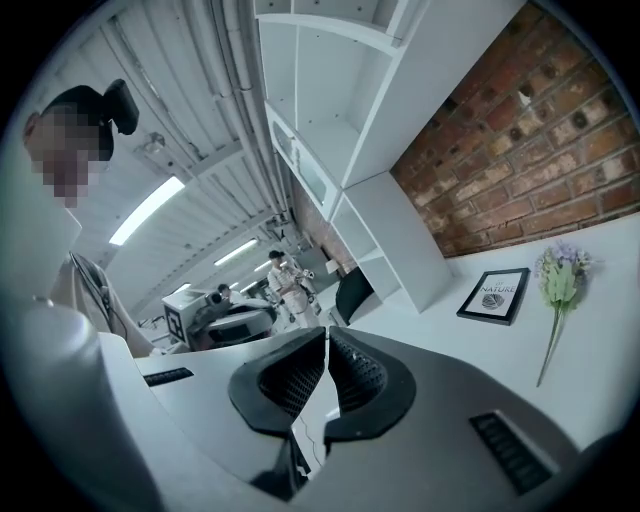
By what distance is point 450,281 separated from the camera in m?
0.485

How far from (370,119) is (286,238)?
3399mm

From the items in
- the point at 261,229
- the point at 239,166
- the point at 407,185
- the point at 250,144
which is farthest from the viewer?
the point at 261,229

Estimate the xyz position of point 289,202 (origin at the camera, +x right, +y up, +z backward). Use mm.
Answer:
(-778, 1067, -2932)

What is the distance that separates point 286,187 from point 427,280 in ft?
7.987

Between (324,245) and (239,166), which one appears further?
(324,245)

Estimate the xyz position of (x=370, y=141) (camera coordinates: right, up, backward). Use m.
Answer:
(0.097, 0.260, -0.292)

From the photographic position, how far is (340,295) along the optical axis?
2.427ft

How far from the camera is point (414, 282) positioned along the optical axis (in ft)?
1.540

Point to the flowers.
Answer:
(559, 283)

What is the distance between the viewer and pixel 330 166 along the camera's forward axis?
487 mm

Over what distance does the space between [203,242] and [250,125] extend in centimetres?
261.0

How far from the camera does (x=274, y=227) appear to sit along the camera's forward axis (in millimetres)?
3587

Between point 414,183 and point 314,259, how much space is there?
2.229 metres

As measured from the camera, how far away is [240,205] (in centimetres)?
248.8

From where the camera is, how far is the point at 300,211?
272.6 cm

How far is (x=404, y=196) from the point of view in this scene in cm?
51.5

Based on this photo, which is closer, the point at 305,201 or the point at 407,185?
the point at 407,185
